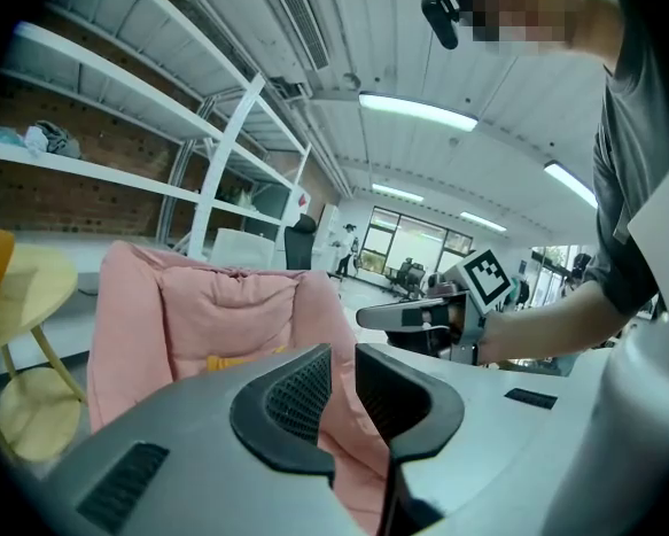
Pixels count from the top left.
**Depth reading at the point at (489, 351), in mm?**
161 millimeters

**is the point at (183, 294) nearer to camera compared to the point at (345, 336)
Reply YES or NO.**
YES

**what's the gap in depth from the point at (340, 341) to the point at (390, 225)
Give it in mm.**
4259 millimeters

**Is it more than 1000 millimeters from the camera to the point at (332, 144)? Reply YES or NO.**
YES

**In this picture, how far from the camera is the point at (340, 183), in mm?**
4185 millimeters

